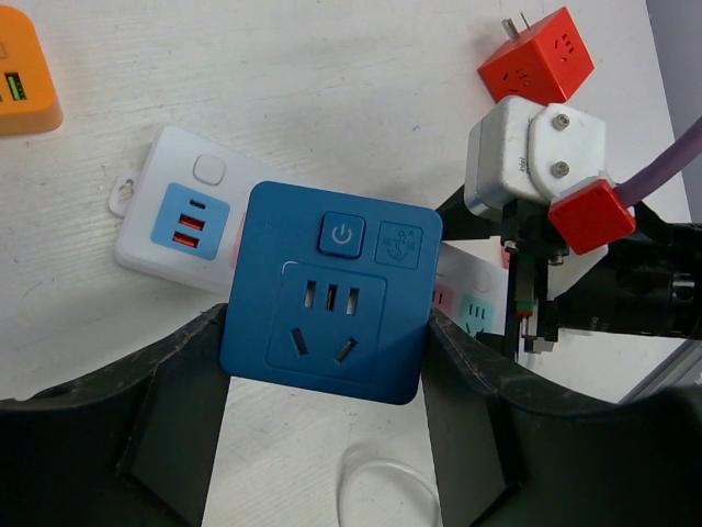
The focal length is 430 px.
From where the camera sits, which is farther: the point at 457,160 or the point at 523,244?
the point at 457,160

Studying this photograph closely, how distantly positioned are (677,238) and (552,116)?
9.8 cm

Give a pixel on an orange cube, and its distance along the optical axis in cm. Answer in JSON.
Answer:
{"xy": [21, 78], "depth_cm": 19.7}

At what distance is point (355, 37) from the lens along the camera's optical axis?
32.0cm

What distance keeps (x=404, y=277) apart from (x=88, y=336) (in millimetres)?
194

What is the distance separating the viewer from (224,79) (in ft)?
0.895

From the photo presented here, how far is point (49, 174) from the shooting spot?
227mm

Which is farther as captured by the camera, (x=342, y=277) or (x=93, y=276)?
(x=93, y=276)

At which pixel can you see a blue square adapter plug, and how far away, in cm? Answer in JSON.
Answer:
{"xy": [324, 290], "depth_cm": 12.7}

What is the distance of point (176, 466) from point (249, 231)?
66 mm

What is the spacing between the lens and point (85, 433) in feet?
0.204

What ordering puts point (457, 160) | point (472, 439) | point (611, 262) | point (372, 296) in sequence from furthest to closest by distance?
point (457, 160)
point (611, 262)
point (372, 296)
point (472, 439)

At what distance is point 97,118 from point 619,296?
28.7cm

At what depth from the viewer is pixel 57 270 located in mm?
228

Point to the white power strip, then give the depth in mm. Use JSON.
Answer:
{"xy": [165, 209], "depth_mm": 249}

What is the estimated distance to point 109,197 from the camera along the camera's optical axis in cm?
24.0

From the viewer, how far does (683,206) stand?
1.823 ft

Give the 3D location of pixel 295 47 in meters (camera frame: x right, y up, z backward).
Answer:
(-0.033, 0.152, -0.297)

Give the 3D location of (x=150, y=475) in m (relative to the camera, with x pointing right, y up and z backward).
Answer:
(-0.037, -0.041, -0.083)

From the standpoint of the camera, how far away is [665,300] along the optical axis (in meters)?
0.195
